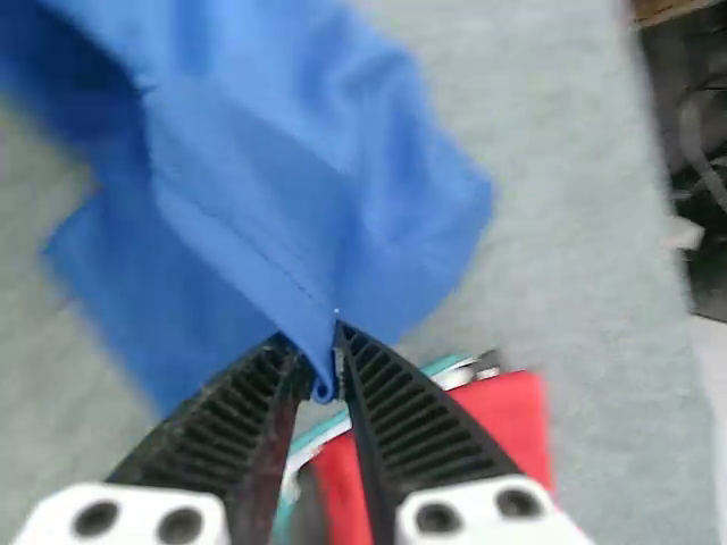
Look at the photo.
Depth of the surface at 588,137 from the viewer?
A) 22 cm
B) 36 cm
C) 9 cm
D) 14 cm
B)
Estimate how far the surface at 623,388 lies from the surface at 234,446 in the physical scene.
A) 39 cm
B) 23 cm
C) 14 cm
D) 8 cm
A)
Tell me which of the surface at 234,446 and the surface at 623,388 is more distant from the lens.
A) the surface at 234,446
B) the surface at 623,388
B)
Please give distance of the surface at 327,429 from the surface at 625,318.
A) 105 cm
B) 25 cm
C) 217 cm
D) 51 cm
B)
